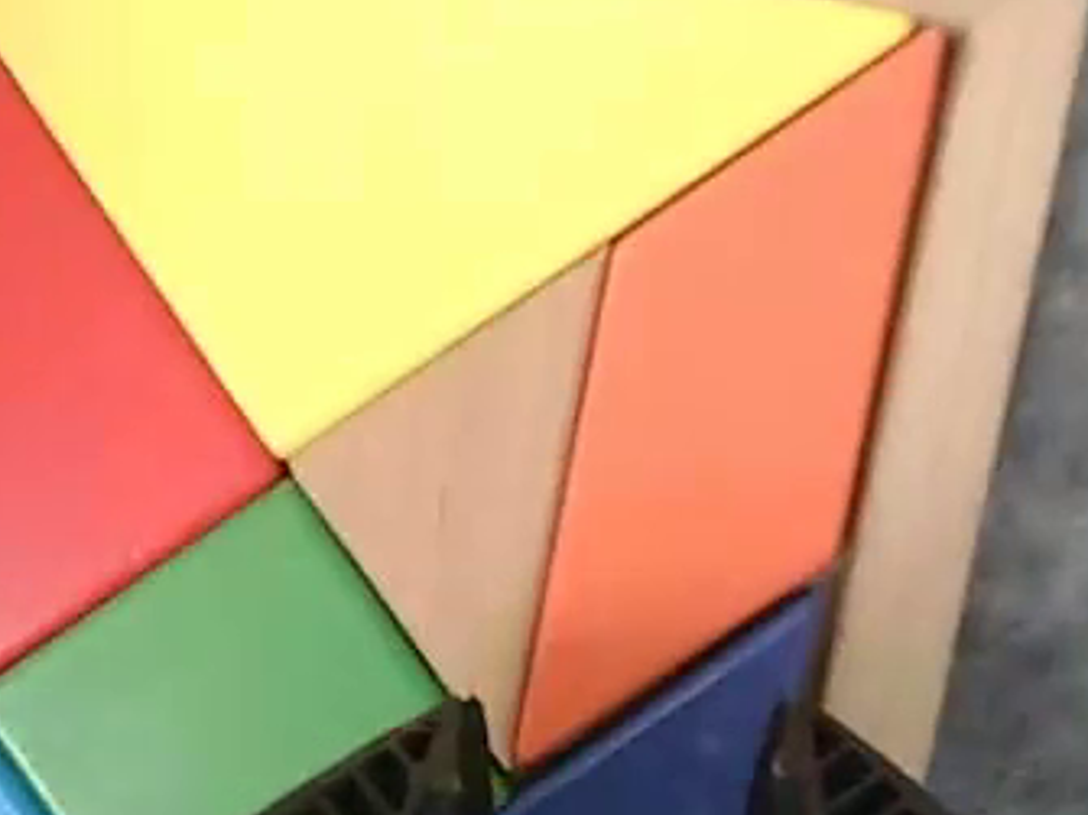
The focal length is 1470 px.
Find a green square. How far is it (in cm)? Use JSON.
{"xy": [199, 683], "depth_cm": 13.3}
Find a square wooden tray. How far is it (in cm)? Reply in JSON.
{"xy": [1011, 228], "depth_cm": 13.3}
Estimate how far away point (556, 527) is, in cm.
13.3
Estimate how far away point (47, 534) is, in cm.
13.3
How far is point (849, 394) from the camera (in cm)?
13.3
